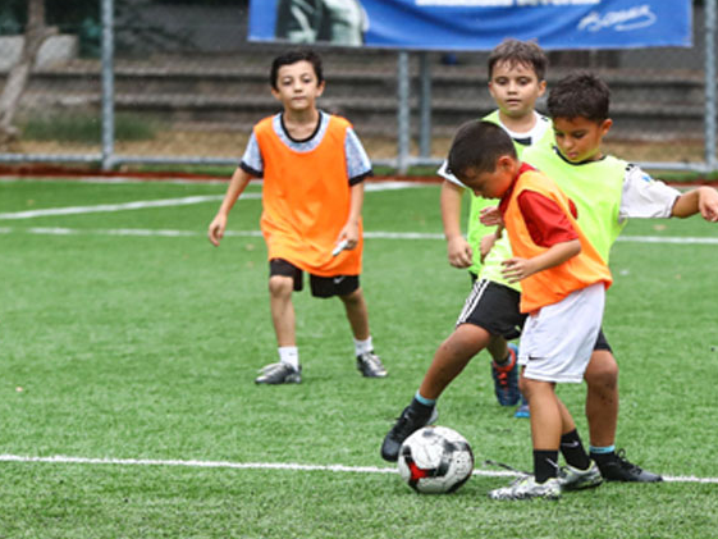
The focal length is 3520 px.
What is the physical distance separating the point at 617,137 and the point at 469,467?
89.7 feet

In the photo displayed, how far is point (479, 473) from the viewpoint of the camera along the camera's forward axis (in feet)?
39.8

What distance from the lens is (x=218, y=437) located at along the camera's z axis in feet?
44.2

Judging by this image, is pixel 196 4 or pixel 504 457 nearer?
pixel 504 457

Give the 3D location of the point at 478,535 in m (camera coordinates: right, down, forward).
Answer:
(0.35, 0.78, 10.28)

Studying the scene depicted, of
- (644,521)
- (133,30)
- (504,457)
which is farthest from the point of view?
(133,30)

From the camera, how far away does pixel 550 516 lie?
10735 mm

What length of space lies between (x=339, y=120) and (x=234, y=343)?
1606 mm

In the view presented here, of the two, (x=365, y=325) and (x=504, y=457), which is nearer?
(x=504, y=457)

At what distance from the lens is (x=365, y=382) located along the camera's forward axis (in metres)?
16.0

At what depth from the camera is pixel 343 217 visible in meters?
17.0

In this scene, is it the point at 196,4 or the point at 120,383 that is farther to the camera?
the point at 196,4

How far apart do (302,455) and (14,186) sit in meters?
23.2

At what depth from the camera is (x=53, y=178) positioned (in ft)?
121

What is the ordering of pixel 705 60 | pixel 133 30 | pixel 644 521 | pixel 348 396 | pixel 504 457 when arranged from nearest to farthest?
pixel 644 521, pixel 504 457, pixel 348 396, pixel 705 60, pixel 133 30

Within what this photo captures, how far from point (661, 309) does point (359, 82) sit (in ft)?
71.3

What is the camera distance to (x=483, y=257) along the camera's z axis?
1240 cm

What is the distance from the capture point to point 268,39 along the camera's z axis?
3432 cm

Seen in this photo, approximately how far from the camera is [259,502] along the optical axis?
11.2 m

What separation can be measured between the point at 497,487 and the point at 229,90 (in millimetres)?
29979

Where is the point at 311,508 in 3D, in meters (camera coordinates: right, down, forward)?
(-0.15, 0.75, 11.01)

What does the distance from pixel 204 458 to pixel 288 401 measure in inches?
93.1

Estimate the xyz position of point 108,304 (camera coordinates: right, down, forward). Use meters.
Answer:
(-1.48, 0.20, 20.80)
